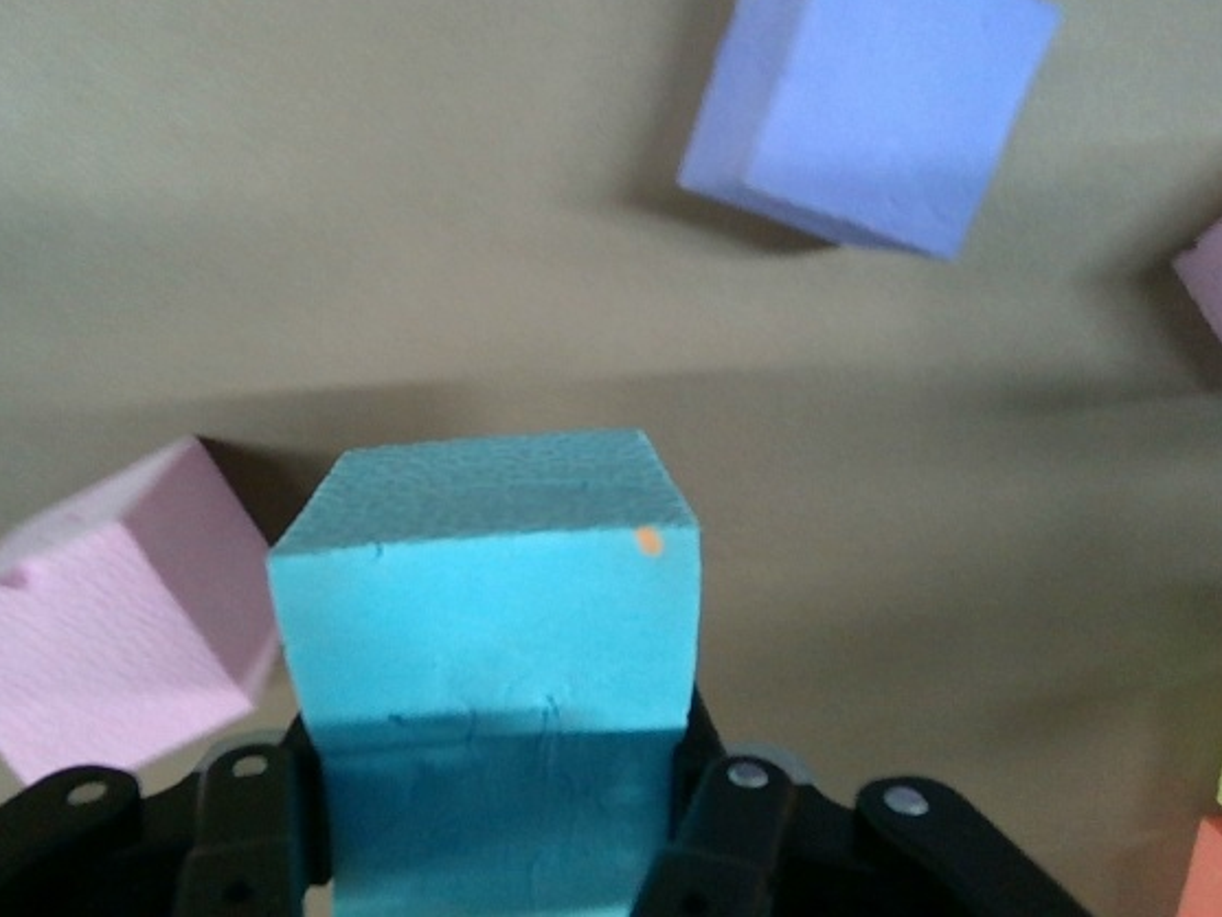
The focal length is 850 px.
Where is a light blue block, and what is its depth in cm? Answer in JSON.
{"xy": [878, 62], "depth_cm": 19.3}
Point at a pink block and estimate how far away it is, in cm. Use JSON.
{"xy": [108, 632], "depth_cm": 20.5}
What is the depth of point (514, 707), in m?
0.119
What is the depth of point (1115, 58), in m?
0.258
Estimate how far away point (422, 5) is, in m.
0.233
